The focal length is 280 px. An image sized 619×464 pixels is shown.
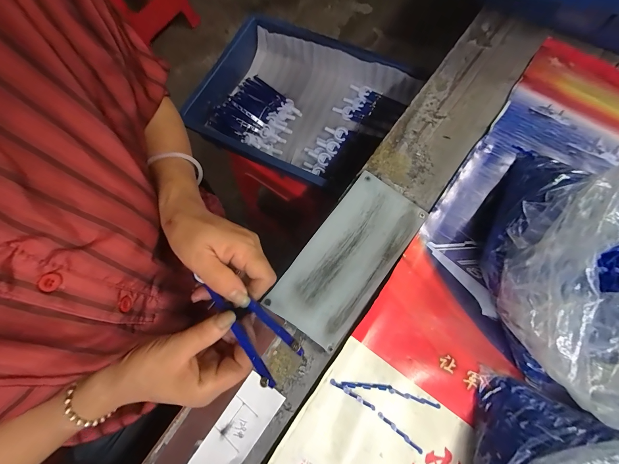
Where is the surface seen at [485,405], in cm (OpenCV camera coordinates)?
(17.3, 17.0, 27.2)

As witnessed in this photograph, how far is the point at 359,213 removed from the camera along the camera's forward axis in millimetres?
331

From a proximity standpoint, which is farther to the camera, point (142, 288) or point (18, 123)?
point (142, 288)

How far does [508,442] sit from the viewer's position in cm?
24.8

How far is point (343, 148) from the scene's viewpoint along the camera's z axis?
0.522m

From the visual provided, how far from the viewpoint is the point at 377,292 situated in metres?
0.309

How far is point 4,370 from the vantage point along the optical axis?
0.546 feet

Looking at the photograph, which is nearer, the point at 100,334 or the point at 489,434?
the point at 100,334

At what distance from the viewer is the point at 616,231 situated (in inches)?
8.54

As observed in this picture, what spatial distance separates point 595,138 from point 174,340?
1.760 feet

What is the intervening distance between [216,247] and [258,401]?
0.559 ft

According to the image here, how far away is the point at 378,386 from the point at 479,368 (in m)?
0.107

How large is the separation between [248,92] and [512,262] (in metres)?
0.577

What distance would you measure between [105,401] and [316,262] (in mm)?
228

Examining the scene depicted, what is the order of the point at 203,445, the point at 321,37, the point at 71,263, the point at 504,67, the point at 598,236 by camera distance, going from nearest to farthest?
the point at 71,263 < the point at 598,236 < the point at 203,445 < the point at 504,67 < the point at 321,37

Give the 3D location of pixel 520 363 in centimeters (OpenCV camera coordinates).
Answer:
(21.4, 13.4, 28.2)

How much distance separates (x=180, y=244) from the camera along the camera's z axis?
9.55 inches

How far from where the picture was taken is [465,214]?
0.332 meters

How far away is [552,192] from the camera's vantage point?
0.272 meters

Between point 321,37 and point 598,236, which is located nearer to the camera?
point 598,236

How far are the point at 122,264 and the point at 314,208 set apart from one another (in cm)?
40.1

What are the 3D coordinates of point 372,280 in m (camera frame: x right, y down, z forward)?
(0.070, 0.055, 0.311)

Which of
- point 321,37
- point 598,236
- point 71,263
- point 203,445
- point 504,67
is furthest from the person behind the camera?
point 321,37
